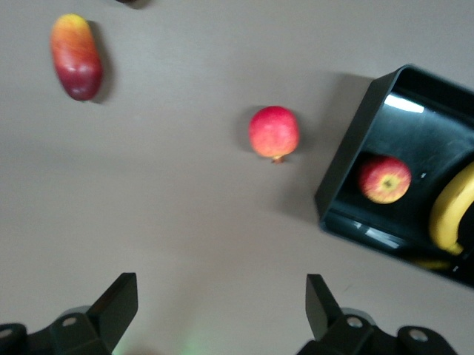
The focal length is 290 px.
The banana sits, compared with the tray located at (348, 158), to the right in the photo.
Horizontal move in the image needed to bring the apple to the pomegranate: left.
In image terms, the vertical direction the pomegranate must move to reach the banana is down.
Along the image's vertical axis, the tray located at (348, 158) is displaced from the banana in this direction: up.
